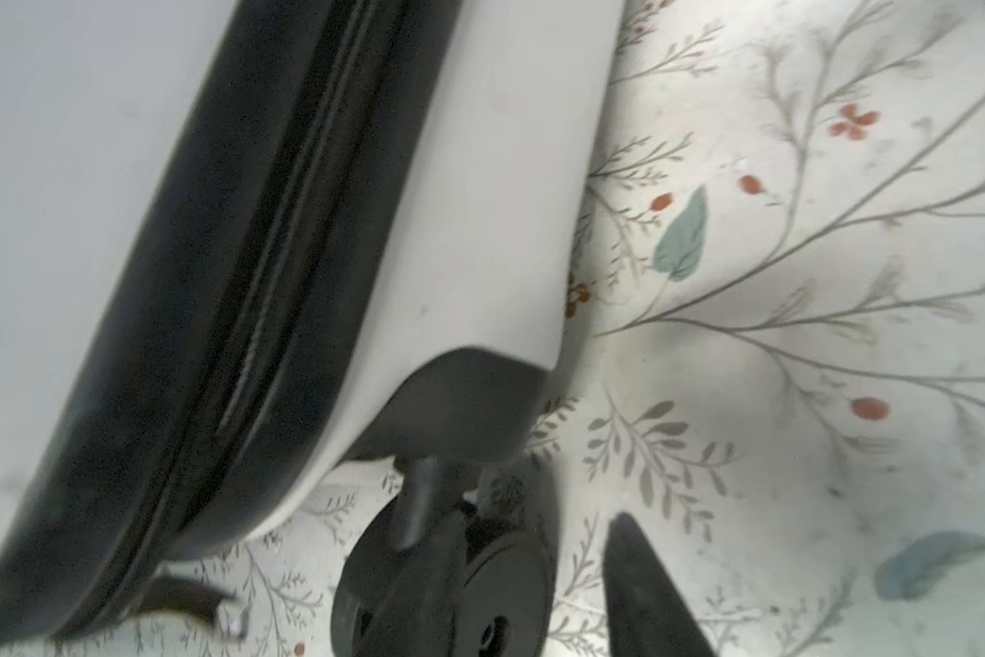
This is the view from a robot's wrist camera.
The gripper-frame move from the fingertips to the wheel seen at <504, 598> is 1cm left, 6cm down and 3cm forward.
